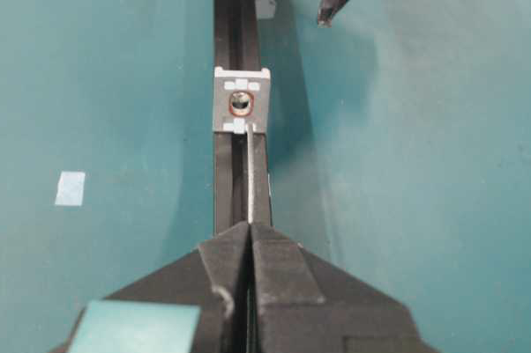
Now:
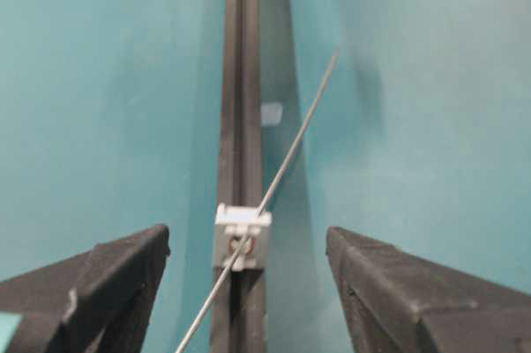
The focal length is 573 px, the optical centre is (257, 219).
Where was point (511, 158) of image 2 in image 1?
[509, 44]
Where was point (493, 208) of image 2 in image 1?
[491, 90]
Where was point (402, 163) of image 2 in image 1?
[399, 50]
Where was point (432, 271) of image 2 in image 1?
on the gripper
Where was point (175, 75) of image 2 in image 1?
out of view
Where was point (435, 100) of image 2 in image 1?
out of view
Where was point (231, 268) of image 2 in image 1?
[232, 133]
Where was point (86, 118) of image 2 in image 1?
[76, 14]
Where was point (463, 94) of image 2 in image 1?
out of view
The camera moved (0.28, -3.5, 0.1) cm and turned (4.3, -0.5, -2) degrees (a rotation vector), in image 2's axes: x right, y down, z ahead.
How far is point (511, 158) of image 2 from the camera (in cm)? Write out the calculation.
Match in image 1: (509, 44)
Lens distortion: small
Without the rotation = (509, 44) rotated by (-4.3, 0.5, 2) degrees = (515, 98)
Disparity in y = 98 - 158 = -60 px
Pixels from centre = 98 - 219 = -121 px
Depth = (focal length * move down - pixels from centre * move ahead) / disparity = (573 * (-3.5) - (-121) * 0.1) / (-60) = (-2005.5 - (-12.1)) / (-60) = -1993.4 / (-60) = 33.2 cm
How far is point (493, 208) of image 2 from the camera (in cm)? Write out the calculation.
Match in image 1: (491, 90)
Lens distortion: small
Without the rotation = (491, 90) rotated by (-4.3, 0.5, 2) degrees = (497, 142)
Disparity in y = 142 - 208 = -66 px
Pixels from centre = 142 - 219 = -77 px
Depth = (focal length * move down - pixels from centre * move ahead) / disparity = (573 * (-3.5) - (-77) * 0.1) / (-66) = (-2005.5 - (-7.7)) / (-66) = -1997.8 / (-66) = 30.3 cm
